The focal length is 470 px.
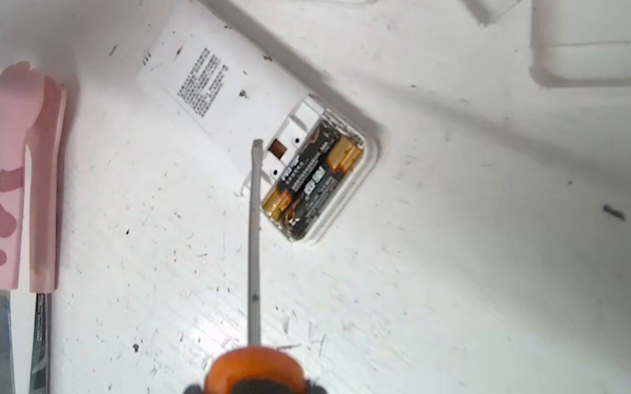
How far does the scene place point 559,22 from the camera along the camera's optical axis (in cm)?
16.7

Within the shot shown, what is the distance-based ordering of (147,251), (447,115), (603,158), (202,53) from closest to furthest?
(603,158)
(447,115)
(202,53)
(147,251)

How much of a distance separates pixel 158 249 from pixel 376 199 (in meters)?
0.117

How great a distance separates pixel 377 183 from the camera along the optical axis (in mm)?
194

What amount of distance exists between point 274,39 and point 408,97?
0.231ft

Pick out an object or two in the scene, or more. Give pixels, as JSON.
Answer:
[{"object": "screwdriver", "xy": [253, 237]}]

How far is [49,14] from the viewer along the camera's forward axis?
29.3 cm

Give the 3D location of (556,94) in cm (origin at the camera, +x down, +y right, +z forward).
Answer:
(-3.4, 8.1, 17.0)

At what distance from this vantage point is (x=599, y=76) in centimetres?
16.4

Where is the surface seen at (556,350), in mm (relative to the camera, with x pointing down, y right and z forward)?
(45, 75, 168)

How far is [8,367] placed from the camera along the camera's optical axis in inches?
10.75

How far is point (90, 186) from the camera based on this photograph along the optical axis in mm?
262

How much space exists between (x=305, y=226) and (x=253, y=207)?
0.074 ft

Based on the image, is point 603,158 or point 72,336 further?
point 72,336

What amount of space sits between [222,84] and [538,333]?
0.149 meters

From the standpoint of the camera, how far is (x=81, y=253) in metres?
0.261

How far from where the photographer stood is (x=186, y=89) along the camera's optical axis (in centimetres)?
21.5
